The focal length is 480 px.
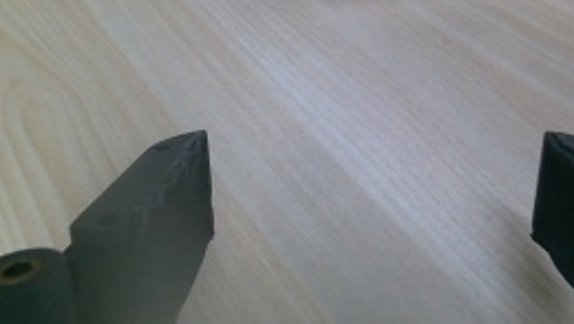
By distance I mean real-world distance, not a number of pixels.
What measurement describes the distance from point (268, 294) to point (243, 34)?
8.7cm

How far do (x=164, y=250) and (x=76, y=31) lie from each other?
13.4cm

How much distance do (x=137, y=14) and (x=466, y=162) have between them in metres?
0.129

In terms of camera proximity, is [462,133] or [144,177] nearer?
[144,177]

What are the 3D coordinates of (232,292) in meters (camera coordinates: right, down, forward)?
(-0.013, 0.033, 0.126)

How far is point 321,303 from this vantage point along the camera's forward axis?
11.9cm

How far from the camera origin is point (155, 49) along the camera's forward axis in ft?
0.557

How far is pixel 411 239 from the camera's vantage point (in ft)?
0.394

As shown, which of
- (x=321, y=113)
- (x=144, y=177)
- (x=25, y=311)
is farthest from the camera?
(x=321, y=113)

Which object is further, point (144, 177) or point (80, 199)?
point (80, 199)

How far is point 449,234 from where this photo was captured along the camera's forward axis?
118 mm

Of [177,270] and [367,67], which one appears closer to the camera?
[177,270]

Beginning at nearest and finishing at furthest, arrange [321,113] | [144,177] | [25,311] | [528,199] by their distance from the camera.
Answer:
[25,311] < [144,177] < [528,199] < [321,113]

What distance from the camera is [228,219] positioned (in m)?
0.135

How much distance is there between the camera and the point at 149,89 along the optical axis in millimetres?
162

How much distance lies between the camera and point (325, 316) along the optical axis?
11.8 centimetres

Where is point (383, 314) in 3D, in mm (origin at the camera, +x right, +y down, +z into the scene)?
(23, 36, 114)

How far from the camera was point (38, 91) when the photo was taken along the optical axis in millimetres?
174

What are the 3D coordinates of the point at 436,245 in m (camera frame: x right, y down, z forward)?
(0.037, 0.021, 0.118)

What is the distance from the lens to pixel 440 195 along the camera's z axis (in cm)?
12.3

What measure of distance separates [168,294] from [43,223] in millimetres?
84

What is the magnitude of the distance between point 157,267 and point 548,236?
73 millimetres

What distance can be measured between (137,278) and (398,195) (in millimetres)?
75
